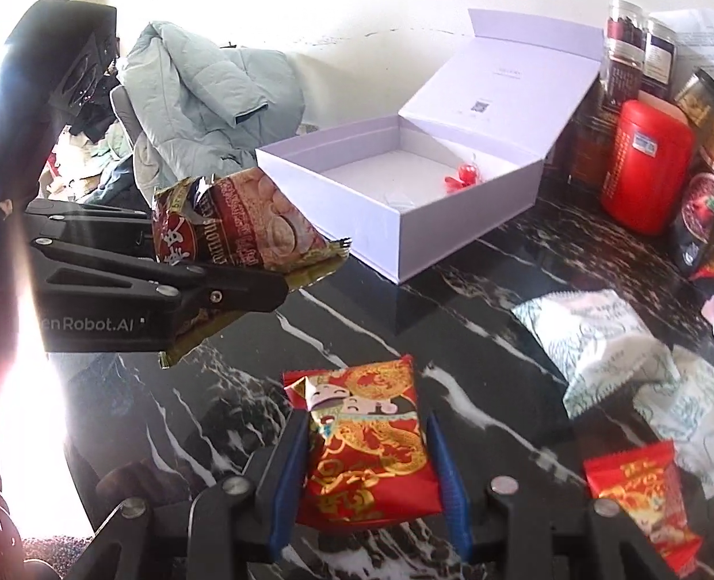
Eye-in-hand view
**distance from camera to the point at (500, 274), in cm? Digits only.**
27.3

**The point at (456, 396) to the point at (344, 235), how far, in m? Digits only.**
0.165

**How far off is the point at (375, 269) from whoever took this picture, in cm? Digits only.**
28.0

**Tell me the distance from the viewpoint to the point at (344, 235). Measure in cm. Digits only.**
29.6

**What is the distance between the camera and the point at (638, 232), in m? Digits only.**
0.333

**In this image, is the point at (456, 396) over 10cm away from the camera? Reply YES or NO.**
YES.

